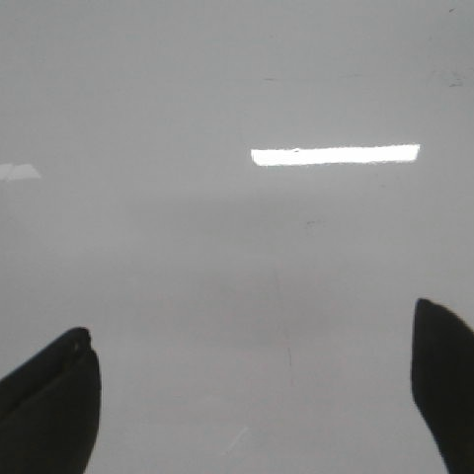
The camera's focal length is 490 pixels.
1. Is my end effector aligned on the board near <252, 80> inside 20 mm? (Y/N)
N
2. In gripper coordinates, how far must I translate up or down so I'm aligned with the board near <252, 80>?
up by 0.047 m
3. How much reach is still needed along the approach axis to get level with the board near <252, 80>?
0.248 m
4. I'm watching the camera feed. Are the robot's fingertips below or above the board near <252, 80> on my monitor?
below
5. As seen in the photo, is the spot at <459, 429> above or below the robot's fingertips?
below
